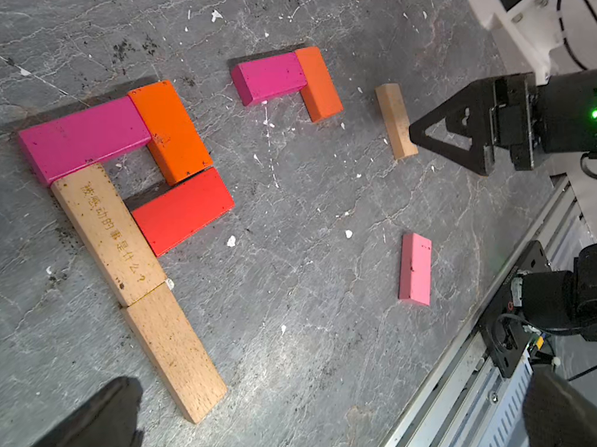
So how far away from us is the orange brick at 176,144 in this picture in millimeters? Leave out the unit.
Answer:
251
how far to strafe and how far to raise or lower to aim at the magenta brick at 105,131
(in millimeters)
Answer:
130 left / 9 up
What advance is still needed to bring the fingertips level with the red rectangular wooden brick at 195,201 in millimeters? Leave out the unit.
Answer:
156
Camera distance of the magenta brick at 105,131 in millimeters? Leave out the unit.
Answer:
226
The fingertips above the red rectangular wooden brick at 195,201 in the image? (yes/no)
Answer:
No.
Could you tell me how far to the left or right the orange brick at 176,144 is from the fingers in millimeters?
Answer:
99 left
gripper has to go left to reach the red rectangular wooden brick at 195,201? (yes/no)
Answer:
Yes.
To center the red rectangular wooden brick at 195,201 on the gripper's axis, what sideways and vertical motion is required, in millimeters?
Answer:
87 left / 36 down
